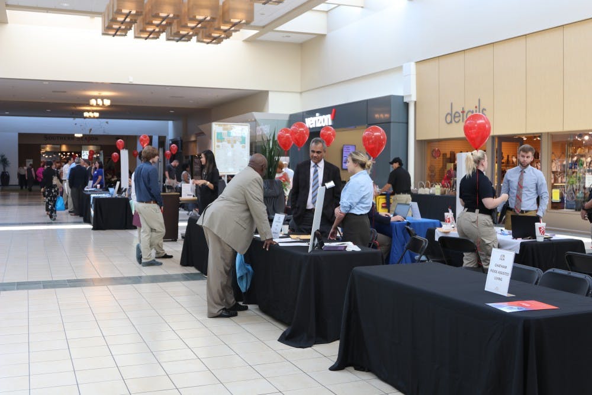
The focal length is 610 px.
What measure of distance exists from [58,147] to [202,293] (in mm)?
38209

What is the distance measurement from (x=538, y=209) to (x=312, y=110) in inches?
518

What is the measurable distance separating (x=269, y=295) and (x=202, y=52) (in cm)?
1571

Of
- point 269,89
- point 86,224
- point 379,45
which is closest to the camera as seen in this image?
point 86,224

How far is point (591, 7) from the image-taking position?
34.2 ft

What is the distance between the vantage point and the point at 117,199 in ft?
41.8

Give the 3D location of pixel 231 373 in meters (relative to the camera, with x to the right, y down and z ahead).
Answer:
(-0.42, 1.14, 3.96)

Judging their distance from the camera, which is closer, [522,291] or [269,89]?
[522,291]

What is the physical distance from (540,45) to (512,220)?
276 inches

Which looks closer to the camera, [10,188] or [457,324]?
[457,324]

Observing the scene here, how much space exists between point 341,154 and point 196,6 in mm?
9542

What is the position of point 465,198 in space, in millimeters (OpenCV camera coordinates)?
(1588, 11, 5727)

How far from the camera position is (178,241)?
435 inches

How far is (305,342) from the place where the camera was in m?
4.55

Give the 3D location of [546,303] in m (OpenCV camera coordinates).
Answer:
(1.20, 0.51, 2.94)

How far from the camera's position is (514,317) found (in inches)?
105

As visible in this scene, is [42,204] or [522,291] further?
[42,204]

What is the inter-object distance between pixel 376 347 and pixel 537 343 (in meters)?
1.29

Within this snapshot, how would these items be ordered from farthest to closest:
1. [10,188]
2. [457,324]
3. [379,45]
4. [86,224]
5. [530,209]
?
[10,188] → [379,45] → [86,224] → [530,209] → [457,324]

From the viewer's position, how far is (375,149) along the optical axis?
927 centimetres

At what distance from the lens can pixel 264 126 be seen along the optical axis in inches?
800

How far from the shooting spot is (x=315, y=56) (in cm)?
1989

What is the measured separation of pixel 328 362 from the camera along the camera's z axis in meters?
4.18
